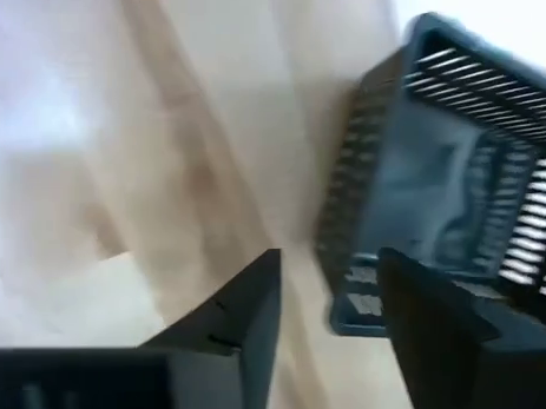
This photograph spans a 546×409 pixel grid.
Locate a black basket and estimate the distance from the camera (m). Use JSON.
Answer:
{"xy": [482, 206], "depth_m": 0.208}

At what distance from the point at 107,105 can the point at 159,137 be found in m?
0.02

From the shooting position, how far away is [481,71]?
0.465ft

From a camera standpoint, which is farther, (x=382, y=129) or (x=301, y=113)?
(x=301, y=113)

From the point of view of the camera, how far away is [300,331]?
192mm

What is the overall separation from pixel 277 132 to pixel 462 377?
0.408ft

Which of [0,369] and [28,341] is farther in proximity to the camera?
[28,341]

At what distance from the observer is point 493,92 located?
0.515 ft

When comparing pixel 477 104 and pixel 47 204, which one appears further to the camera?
pixel 477 104

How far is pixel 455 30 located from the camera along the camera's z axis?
0.12m

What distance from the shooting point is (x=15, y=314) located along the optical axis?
15.0cm

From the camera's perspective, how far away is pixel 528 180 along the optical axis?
210 millimetres

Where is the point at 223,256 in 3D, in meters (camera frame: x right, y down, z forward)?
(-0.021, 0.023, 0.171)

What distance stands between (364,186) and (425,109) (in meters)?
0.08

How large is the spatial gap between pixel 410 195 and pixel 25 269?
170 mm

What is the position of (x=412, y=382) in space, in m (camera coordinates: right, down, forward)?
(0.031, 0.039, 0.083)

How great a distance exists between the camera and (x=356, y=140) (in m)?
0.16

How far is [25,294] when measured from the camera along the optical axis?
150 millimetres
